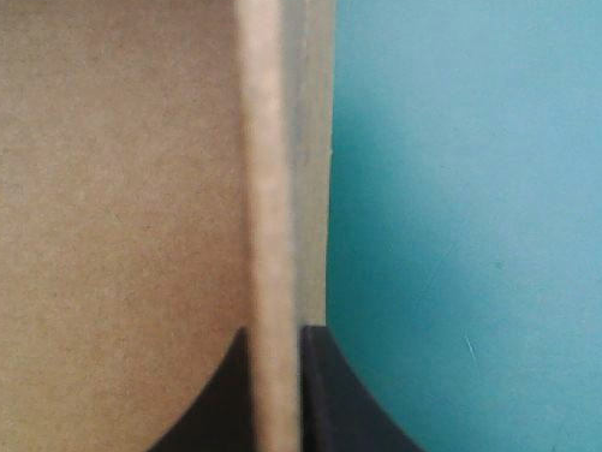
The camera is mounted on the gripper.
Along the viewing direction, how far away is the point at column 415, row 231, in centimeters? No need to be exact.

27 cm

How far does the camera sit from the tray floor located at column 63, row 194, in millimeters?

163 mm

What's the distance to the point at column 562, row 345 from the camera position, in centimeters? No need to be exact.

26 cm

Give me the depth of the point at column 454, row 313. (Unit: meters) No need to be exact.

0.26 m

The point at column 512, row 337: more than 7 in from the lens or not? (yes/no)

yes

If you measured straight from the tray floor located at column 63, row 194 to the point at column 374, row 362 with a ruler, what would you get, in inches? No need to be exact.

6 in

